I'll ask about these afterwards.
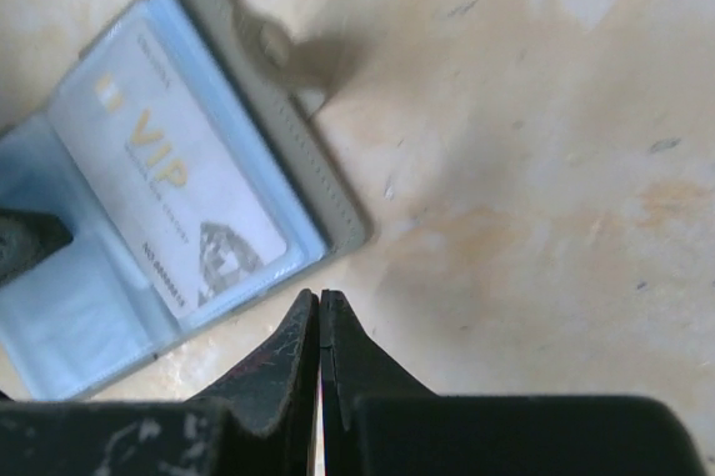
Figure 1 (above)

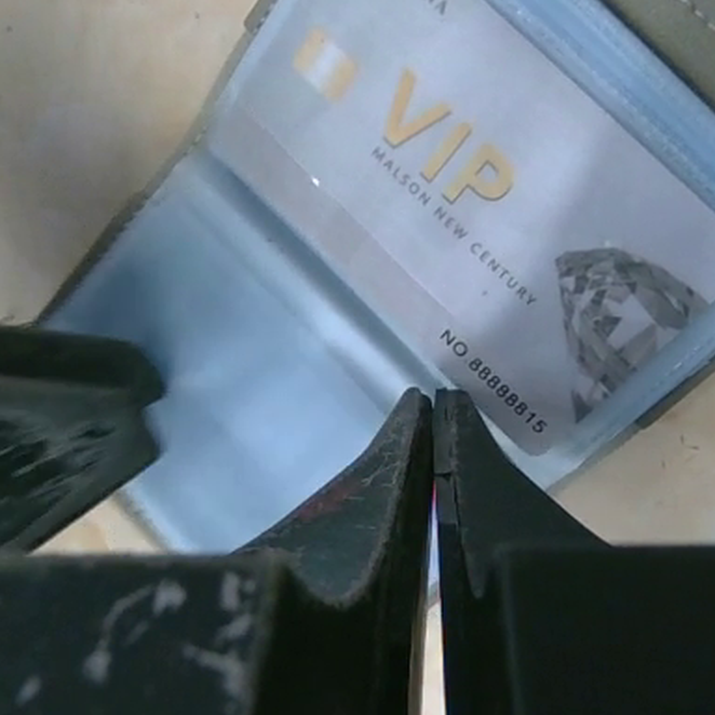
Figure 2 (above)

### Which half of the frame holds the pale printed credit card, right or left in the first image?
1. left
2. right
1

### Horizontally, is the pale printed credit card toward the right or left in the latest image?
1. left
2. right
2

